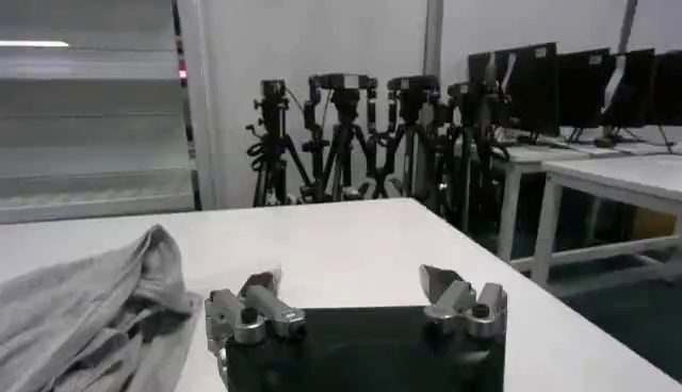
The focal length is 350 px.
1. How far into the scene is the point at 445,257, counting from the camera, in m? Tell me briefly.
Close to 0.49m.
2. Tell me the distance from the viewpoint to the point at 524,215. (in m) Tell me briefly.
1.77m from the camera.
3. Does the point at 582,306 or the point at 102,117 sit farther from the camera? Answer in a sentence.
My answer is the point at 582,306.
